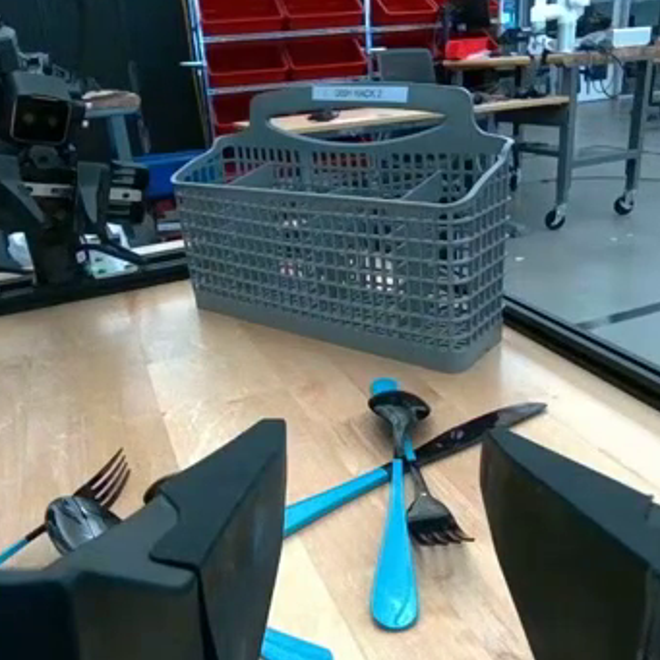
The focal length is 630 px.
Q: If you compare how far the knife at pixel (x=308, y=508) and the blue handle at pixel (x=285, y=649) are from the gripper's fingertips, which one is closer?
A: the blue handle
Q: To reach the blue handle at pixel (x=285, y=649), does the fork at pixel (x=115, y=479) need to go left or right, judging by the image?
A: right
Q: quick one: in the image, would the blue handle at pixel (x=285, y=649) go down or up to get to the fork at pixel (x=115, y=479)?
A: up
